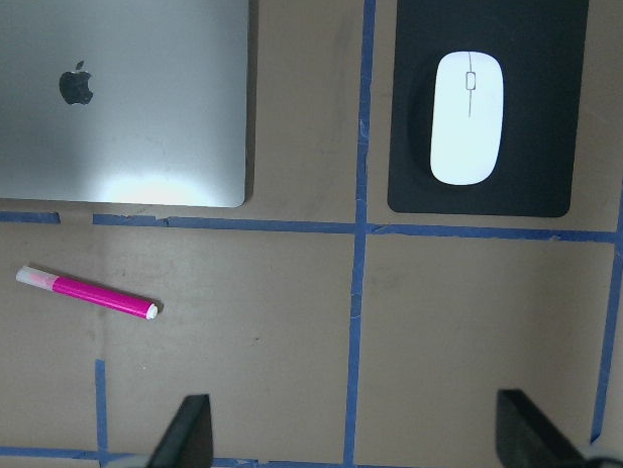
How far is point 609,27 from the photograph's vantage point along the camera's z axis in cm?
39.7

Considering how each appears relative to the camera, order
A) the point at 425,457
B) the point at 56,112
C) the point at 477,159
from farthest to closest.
the point at 425,457, the point at 56,112, the point at 477,159

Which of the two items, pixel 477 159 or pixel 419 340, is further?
pixel 419 340

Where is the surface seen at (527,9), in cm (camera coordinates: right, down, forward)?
(18.7, -19.5, 39.8)

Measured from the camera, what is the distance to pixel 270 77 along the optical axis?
416 millimetres

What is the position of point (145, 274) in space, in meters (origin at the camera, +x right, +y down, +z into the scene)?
(-0.157, 0.038, 0.446)

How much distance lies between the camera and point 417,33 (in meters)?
0.405

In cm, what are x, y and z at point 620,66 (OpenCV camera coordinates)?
(27.1, -14.7, 40.0)

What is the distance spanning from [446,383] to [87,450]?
1.195ft

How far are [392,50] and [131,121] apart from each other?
0.241 m

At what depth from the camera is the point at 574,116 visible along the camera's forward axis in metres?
0.408

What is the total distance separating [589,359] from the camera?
17.22 inches

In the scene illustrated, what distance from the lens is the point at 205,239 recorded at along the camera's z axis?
439 mm

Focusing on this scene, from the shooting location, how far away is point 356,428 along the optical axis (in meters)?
0.457

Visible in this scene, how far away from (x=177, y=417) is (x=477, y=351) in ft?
1.223

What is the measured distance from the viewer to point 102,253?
1.462ft

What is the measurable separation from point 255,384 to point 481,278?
0.238 meters

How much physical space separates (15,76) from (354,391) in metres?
0.428

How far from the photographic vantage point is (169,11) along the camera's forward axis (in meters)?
0.409

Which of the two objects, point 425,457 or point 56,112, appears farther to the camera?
point 425,457

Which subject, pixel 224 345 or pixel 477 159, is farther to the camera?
pixel 224 345

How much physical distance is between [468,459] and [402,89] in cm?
36.0

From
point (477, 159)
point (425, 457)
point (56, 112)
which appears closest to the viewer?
point (477, 159)
